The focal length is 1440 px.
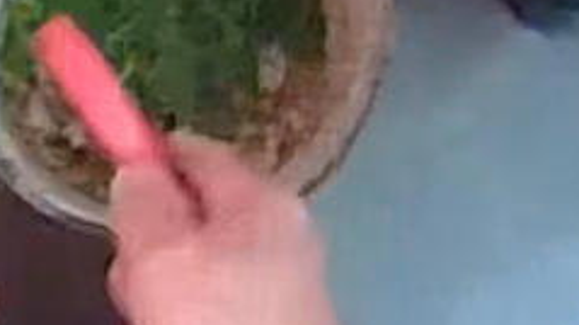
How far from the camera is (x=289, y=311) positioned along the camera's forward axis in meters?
0.399

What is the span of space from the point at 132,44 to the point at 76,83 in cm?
33.3

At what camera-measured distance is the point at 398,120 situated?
2.700 feet

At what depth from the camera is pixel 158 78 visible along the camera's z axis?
799 millimetres

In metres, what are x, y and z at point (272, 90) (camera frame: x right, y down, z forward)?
(-0.010, -0.040, 0.811)

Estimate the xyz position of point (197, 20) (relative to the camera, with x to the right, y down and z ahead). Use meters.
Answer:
(-0.051, -0.079, 0.796)

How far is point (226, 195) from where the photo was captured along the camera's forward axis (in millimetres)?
444

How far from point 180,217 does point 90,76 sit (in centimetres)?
5.9

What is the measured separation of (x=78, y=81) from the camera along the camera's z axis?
1.518 ft

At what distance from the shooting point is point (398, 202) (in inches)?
32.68

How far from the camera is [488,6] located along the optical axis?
0.818 meters

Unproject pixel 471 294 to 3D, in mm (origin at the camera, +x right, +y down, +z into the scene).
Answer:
(110, 80, 873)

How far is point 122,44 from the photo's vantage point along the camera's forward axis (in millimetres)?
791

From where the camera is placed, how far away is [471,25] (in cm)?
82.9
